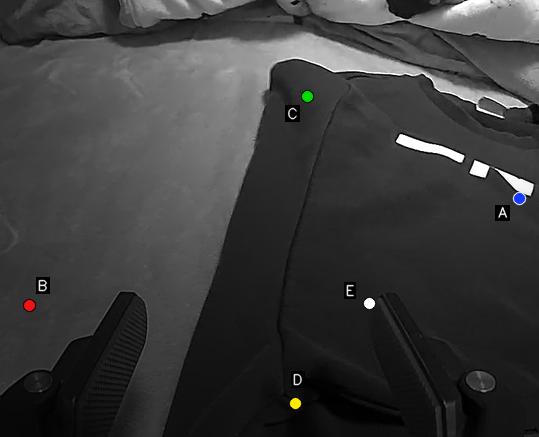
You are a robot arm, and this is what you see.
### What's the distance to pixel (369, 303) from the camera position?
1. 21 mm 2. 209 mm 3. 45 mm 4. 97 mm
2

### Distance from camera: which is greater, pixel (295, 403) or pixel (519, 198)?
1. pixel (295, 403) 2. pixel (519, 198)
2

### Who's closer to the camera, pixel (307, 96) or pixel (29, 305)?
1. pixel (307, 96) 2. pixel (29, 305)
2

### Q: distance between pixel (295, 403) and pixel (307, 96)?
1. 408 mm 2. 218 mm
2

